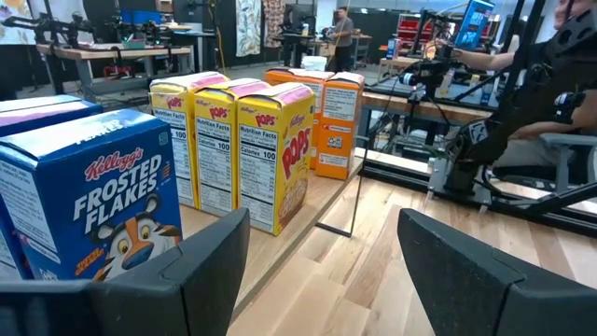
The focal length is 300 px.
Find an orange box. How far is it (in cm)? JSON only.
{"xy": [342, 88], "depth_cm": 34.6}
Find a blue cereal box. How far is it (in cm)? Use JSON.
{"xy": [88, 180], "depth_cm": 14.1}
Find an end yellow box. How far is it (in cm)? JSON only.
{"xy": [173, 90], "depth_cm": 26.3}
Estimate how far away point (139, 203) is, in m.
0.171
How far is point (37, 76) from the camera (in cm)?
342.2
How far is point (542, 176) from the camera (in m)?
1.649
